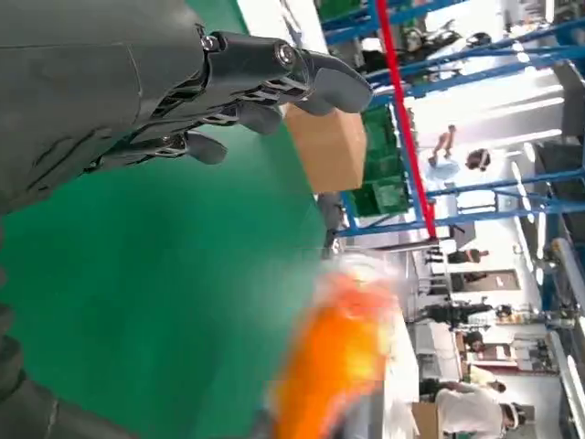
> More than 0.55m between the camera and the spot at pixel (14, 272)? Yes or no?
no
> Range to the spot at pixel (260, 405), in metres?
approx. 0.575m
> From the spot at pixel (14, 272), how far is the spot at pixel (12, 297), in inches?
approx. 0.8in
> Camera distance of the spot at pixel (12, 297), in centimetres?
approx. 27.7cm
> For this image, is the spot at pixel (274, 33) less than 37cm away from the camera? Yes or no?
no
